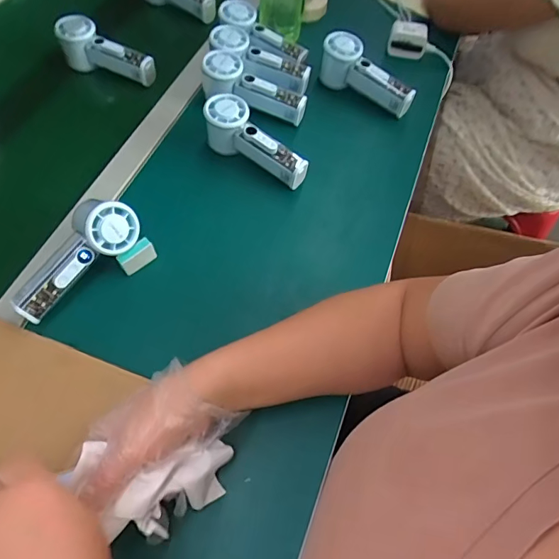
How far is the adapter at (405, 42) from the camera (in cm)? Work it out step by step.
Endpoints: (387, 42), (428, 42)
Physical span: about 6.5 cm
Apparent span = 428 - 387 = 41 px
Focal length: about 440 px
Depth = focal length * physical span / apparent span = 440 * 6.5 / 41 = 69.8 cm
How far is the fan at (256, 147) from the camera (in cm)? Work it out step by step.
Endpoints: (205, 101), (296, 189)
Physical span: about 16.7 cm
Apparent span = sqrt((296 - 205)^2 + (189 - 101)^2) = 127 px
Depth = focal length * physical span / apparent span = 440 * 16.7 / 127 = 57.9 cm
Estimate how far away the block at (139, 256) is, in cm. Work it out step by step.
Endpoints: (121, 268), (153, 245)
Physical span: about 4.5 cm
Apparent span = sqrt((153 - 121)^2 + (268 - 245)^2) = 39 px
Depth = focal length * physical span / apparent span = 440 * 4.5 / 39 = 50.8 cm
